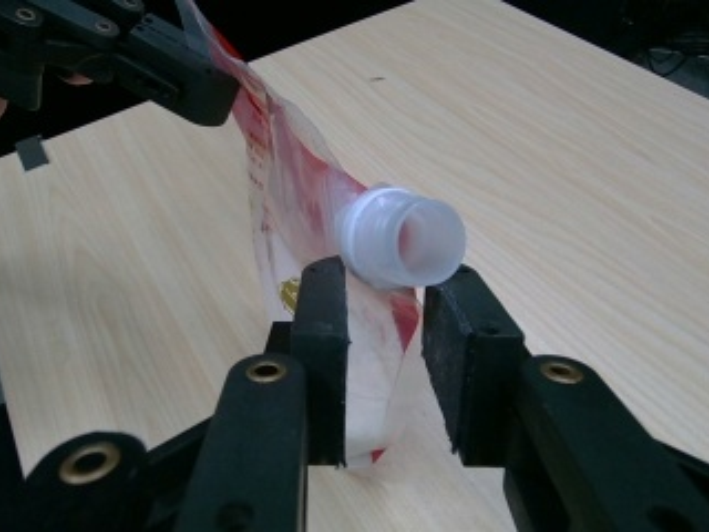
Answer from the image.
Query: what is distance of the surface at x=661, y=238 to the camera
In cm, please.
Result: 34.4
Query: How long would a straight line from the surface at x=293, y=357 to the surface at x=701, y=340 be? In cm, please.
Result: 31.3
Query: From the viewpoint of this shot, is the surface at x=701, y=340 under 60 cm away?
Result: Yep.
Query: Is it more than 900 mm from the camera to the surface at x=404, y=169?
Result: Nope.
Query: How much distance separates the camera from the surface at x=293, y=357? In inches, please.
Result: 2.9
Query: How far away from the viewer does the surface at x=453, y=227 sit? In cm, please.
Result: 8.6
